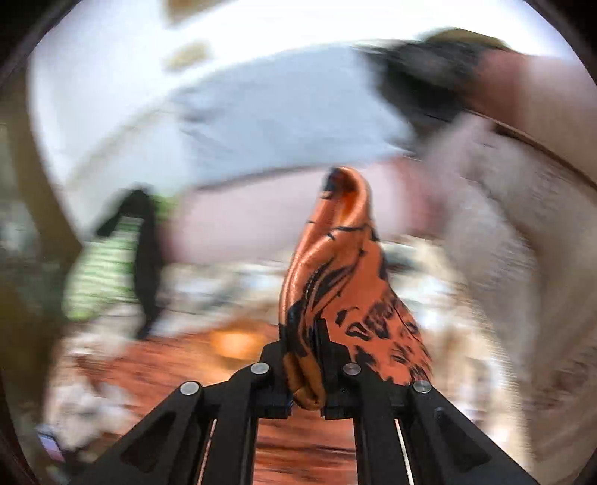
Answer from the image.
what is distance of pixel (252, 216) to the camera
A rough figure will do.
587 millimeters.
Give the depth of pixel (292, 343) relative to the camera. A rough figure will do.
82 millimeters.
Which would the camera see as farther away: pixel (346, 77) or pixel (190, 110)?
Pixel (190, 110).
What's the distance to pixel (293, 229) from the camera position? A rough figure will do.
571 millimeters.
